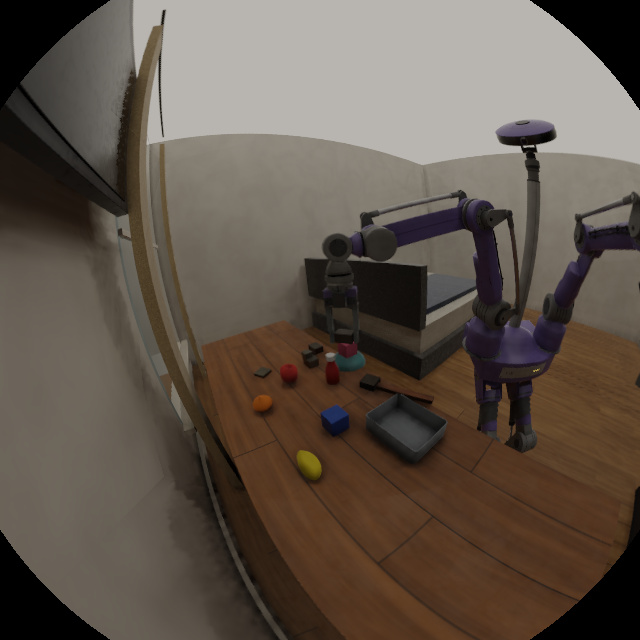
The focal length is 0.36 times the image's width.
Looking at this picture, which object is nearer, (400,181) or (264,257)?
(264,257)

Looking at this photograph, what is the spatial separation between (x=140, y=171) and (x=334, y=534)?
111.3cm

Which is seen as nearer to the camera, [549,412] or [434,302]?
[549,412]

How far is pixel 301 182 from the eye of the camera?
2632 mm

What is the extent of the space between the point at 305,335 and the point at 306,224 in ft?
7.178

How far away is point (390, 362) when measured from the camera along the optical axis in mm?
2063

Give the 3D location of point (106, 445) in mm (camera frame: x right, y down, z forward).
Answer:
(-496, 291, 312)

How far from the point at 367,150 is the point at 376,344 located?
10.256 feet

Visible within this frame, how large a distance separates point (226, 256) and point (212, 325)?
0.819 metres

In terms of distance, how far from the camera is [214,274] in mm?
2388

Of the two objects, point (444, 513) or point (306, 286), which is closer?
point (444, 513)

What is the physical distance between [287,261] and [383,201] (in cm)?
202.3

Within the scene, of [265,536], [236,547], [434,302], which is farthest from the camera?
[434,302]

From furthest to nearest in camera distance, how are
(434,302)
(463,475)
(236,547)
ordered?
(434,302)
(236,547)
(463,475)

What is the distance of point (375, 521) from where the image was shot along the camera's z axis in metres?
0.287

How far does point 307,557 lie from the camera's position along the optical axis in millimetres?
232

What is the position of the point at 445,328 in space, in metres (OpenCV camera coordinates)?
(1.188, 0.080, 1.961)

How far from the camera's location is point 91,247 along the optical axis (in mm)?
463

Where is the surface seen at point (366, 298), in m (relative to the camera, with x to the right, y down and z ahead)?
(0.427, -0.197, 2.081)

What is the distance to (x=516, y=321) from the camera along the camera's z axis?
2.240ft

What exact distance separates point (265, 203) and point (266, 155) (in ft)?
2.153

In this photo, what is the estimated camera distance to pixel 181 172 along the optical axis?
6.064 ft

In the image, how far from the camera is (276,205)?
255.6 cm
